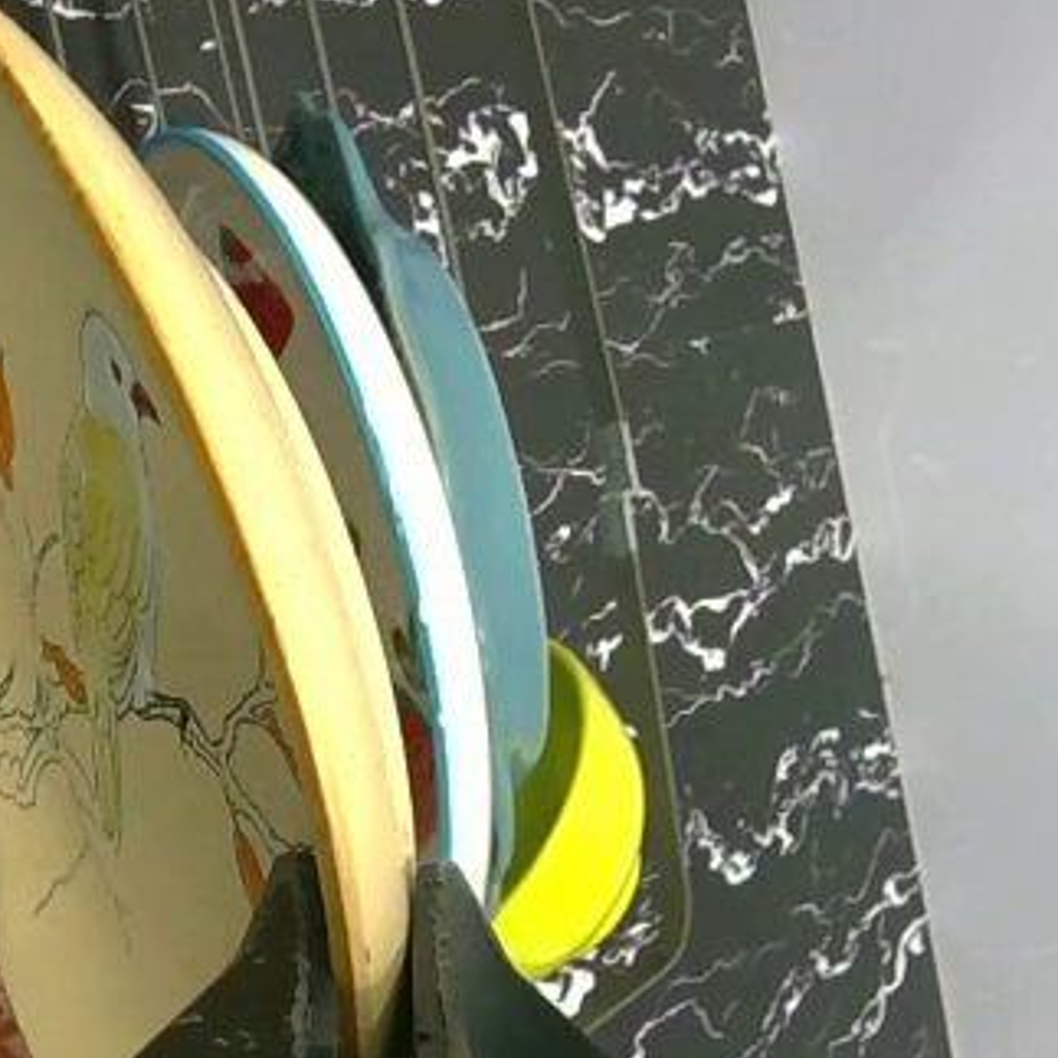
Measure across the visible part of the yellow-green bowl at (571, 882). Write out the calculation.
Physical size: about 7.6 cm
Edges: (553, 972), (605, 695)
Size in the image = sqrt((605 - 553)^2 + (972 - 695)^2) = 282 px
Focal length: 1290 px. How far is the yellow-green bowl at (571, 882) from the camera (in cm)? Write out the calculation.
Distance from the camera = focal length * physical size / size in the image = 1290 * 7.6 / 282 = 34.8 cm
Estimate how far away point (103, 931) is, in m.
0.218
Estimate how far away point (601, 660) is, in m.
0.576
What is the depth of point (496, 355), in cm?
53.0
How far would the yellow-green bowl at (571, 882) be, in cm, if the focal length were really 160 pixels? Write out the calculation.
Distance from the camera = focal length * physical size / size in the image = 160 * 7.6 / 282 = 4.3 cm
